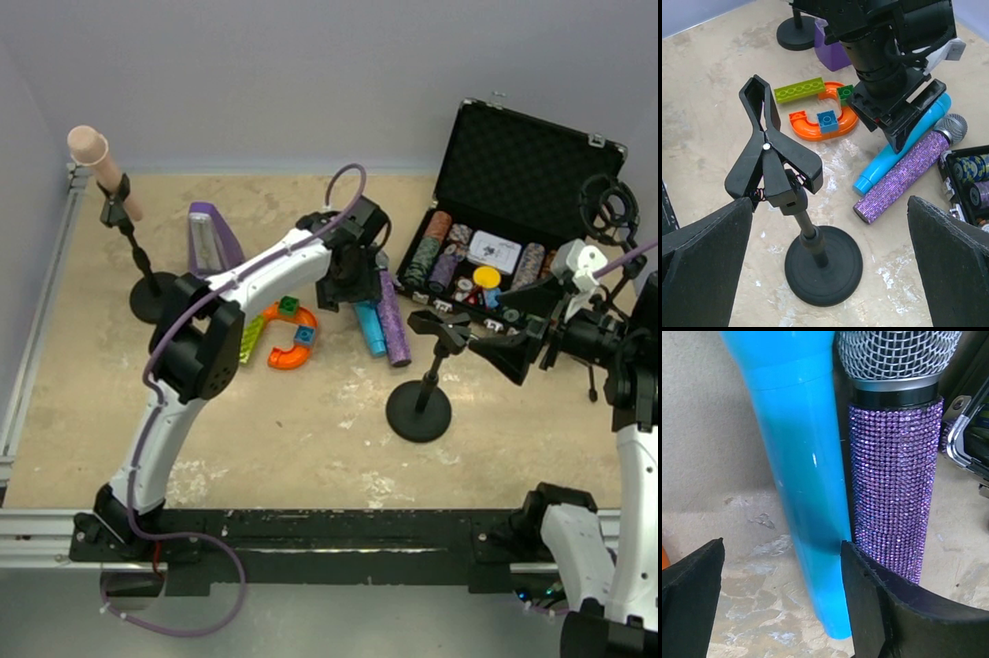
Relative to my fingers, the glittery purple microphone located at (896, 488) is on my right.
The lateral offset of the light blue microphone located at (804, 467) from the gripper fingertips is 0.4 inches to the right.
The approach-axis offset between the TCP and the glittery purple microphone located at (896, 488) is 0.5 inches.
